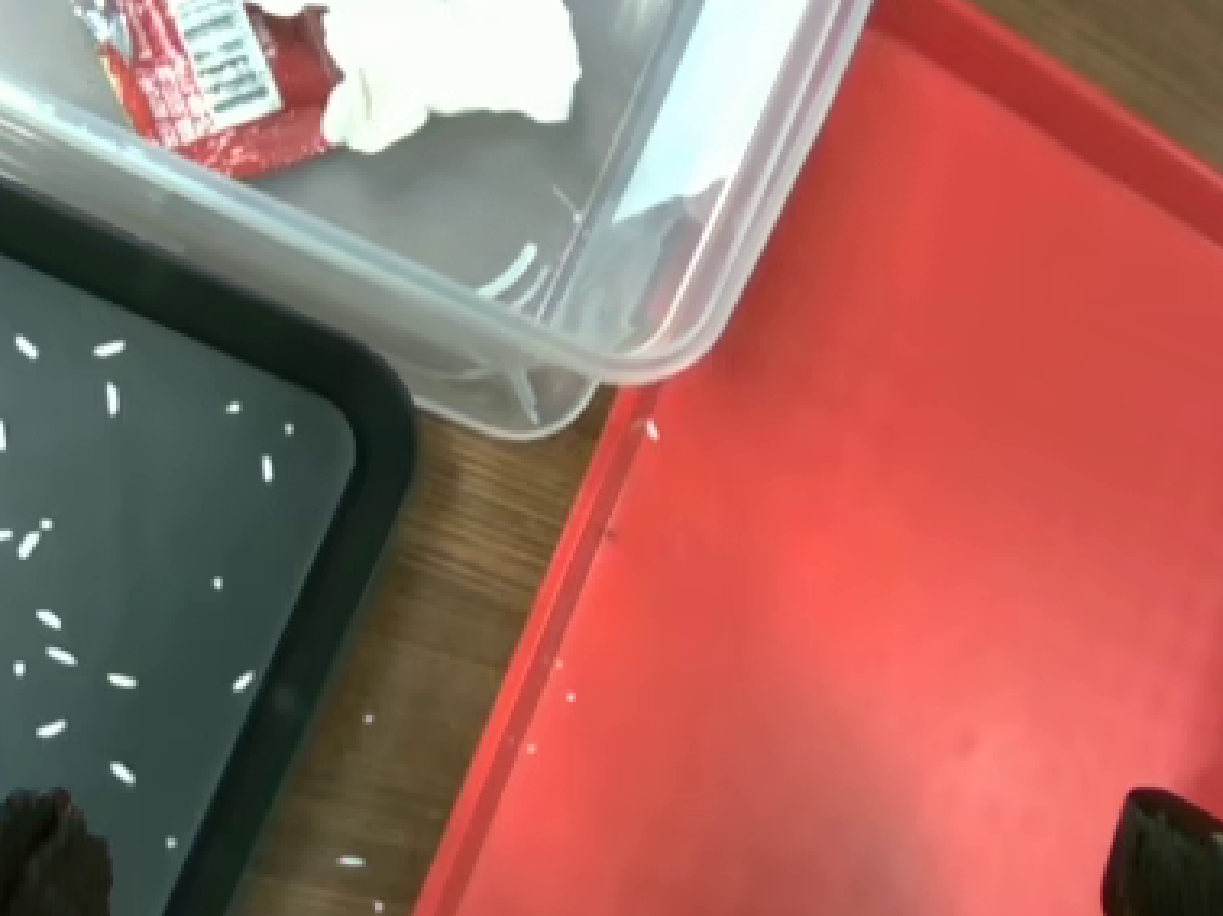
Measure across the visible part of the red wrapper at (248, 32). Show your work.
True span ≈ 4.2 cm
Opposite edges: (127, 32), (318, 32)
Span in the image = 318 - 127 = 191 px
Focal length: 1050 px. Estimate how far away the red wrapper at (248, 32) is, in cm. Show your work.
Distance from the camera = focal length × true span / span in the image = 1050 × 4.2 / 191 = 23.1 cm
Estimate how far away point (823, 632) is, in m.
0.312
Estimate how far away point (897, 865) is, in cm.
32.0
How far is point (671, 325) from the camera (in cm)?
18.7
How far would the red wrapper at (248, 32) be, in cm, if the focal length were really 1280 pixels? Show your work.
Distance from the camera = focal length × true span / span in the image = 1280 × 4.2 / 191 = 28.1 cm
